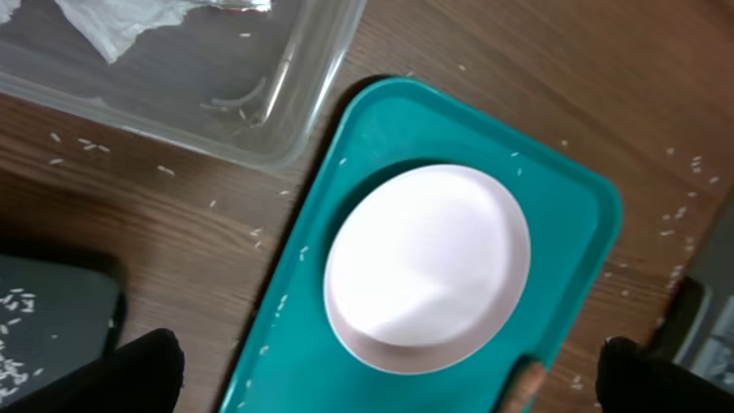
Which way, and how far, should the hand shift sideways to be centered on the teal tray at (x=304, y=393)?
Left: 7.5 centimetres.
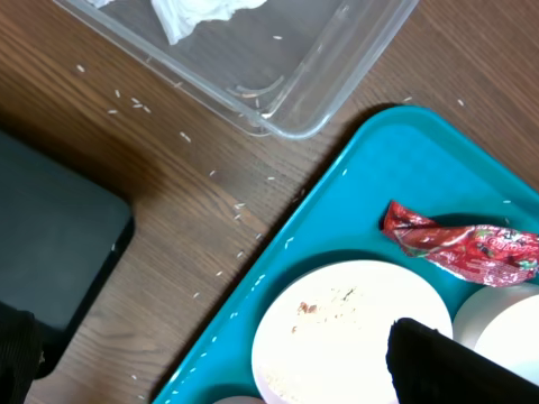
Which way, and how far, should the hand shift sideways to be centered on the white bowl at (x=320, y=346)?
Right: 10.0 centimetres.
